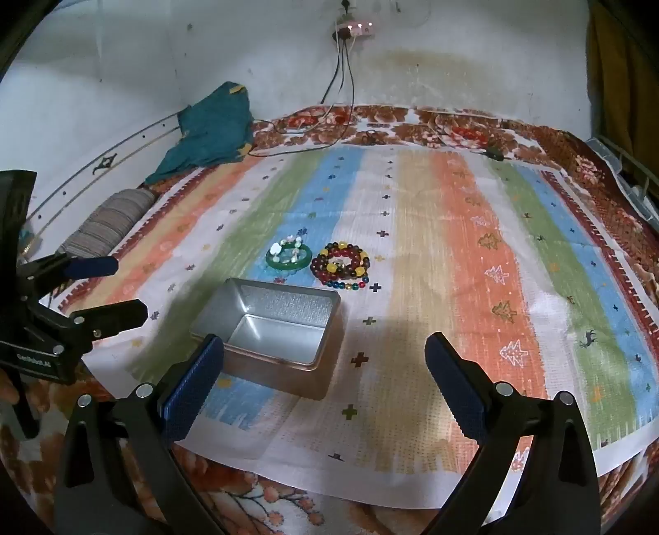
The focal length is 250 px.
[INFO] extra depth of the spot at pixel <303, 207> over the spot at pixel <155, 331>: 8.1in
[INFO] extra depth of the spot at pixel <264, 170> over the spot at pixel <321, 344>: 19.4in
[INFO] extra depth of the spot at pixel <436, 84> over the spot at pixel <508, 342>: 20.5in
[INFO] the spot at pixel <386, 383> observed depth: 9.2in
